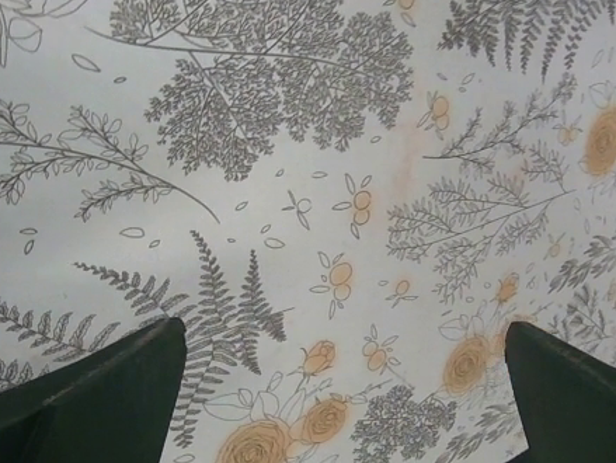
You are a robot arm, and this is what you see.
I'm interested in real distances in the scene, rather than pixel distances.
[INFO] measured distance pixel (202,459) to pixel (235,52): 0.177 m
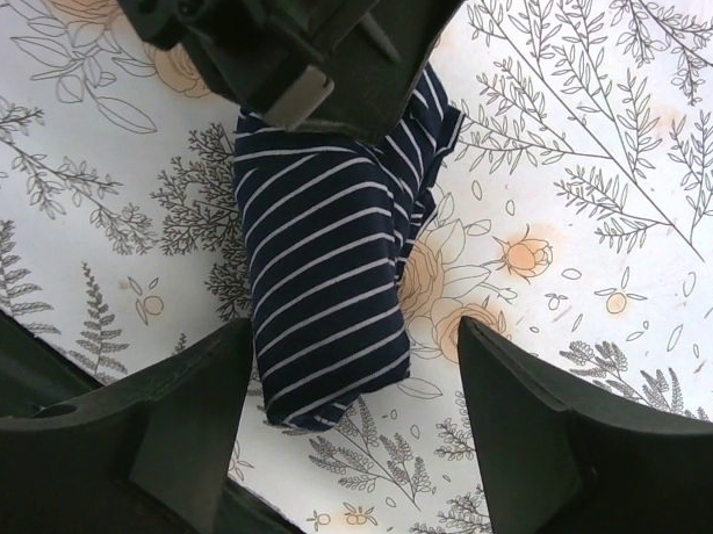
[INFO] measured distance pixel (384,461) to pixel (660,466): 0.162 m
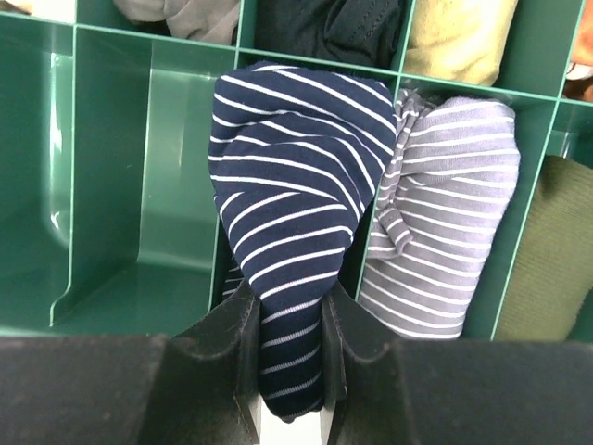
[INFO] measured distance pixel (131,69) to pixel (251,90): 0.092 m
